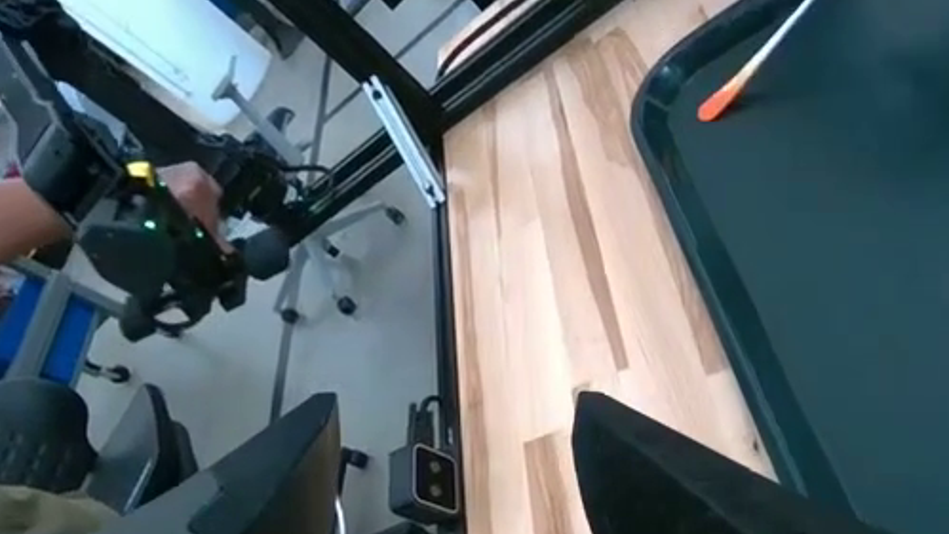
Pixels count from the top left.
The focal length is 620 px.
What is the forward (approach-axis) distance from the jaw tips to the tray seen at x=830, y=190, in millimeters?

287 mm or so.

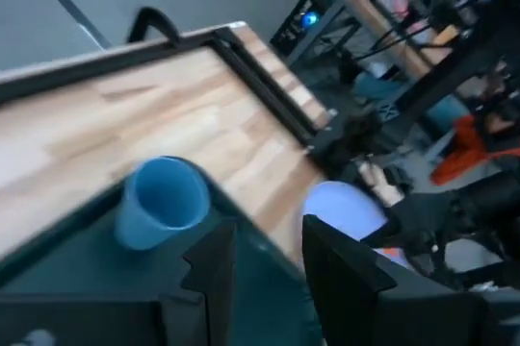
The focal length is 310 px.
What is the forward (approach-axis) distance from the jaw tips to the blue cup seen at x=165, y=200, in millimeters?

241 mm or so.

